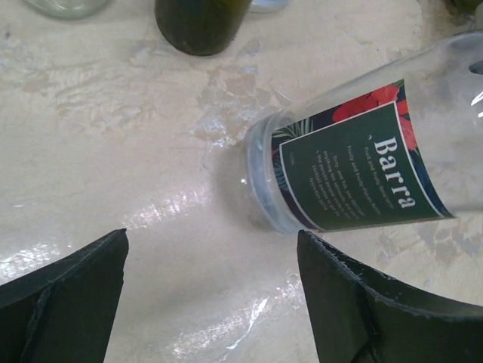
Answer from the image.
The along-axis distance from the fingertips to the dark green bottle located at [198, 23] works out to 7 inches.
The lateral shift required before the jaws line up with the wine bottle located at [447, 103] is 4 inches to the right.
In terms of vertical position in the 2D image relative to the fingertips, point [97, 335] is further down.
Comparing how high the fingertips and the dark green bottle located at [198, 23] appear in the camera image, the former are lower.
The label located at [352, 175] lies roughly 3 inches from the fingertips.
